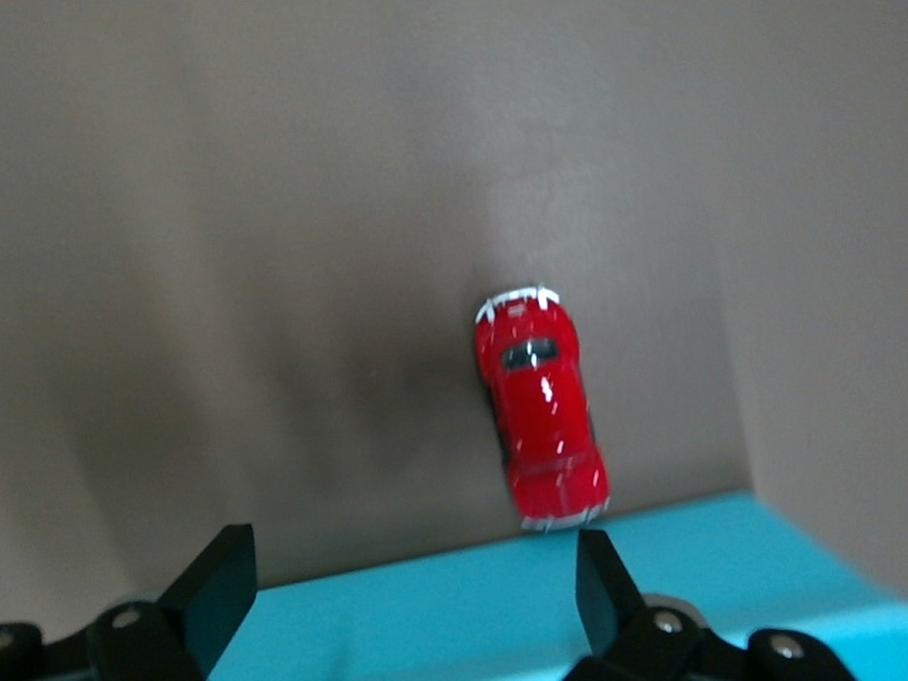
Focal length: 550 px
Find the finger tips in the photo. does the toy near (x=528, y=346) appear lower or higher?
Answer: Higher
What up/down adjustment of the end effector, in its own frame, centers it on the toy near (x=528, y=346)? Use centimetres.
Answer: Up 4.9 centimeters
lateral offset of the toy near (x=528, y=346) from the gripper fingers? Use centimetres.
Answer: Right 4.2 centimeters
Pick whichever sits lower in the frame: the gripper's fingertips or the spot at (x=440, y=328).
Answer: The gripper's fingertips
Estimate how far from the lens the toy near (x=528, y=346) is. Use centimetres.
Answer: 23.8 centimeters
